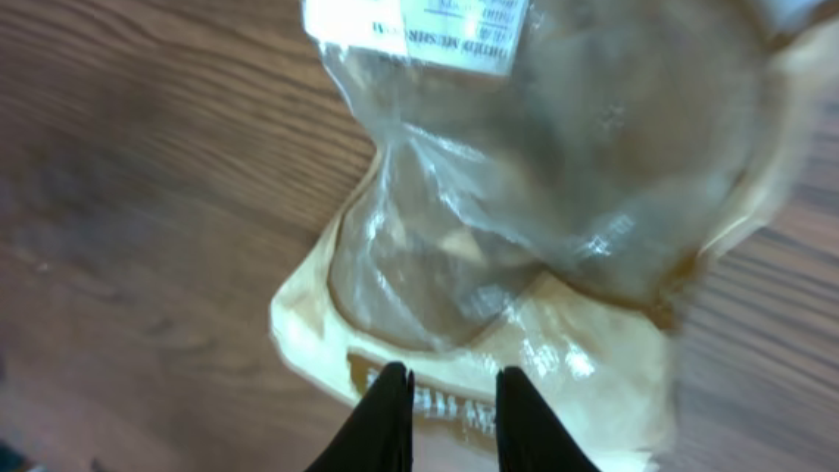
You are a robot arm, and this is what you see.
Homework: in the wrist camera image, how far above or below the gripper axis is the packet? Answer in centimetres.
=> 4.7 cm up
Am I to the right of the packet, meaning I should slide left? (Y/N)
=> N
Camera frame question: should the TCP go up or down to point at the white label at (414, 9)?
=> Up
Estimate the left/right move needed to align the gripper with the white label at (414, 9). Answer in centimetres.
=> 1.2 cm to the left
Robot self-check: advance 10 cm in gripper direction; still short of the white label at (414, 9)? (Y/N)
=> N
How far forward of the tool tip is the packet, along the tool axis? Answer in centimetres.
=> 6.6 cm
